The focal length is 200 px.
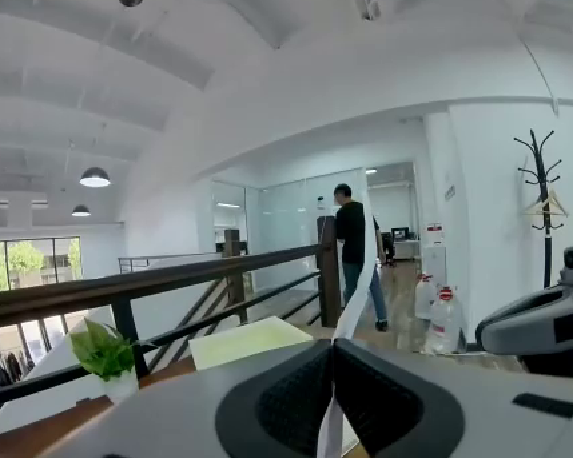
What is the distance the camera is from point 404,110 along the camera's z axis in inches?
57.37

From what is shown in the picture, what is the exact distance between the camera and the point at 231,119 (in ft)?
8.570

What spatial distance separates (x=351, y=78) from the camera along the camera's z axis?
1.670 metres

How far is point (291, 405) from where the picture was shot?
0.061 meters

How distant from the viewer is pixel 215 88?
9.423ft

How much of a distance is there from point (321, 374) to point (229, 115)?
123.97 inches

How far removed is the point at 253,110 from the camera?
2387 mm

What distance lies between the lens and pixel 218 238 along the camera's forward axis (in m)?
4.068

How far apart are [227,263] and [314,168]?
3.552 m

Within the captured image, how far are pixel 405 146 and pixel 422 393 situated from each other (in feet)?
12.963

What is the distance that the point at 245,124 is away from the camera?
246.1 centimetres

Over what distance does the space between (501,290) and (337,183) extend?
3284 mm

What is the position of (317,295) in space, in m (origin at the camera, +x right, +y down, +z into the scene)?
(0.241, 0.551, 1.590)

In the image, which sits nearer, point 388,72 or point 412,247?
point 388,72

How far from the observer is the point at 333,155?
3796 millimetres

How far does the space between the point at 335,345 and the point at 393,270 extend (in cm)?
514.2

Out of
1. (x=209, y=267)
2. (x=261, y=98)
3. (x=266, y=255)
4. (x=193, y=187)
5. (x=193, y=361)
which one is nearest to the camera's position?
(x=193, y=361)

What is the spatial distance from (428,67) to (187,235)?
389.8 cm

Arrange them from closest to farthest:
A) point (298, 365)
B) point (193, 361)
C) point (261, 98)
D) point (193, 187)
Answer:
1. point (298, 365)
2. point (193, 361)
3. point (261, 98)
4. point (193, 187)

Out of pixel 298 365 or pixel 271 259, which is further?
pixel 271 259

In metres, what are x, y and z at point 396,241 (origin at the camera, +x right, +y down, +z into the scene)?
(2.638, 0.270, 4.401)

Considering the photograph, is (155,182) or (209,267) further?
(155,182)

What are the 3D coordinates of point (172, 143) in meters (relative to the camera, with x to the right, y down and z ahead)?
(-2.118, -1.560, 3.504)
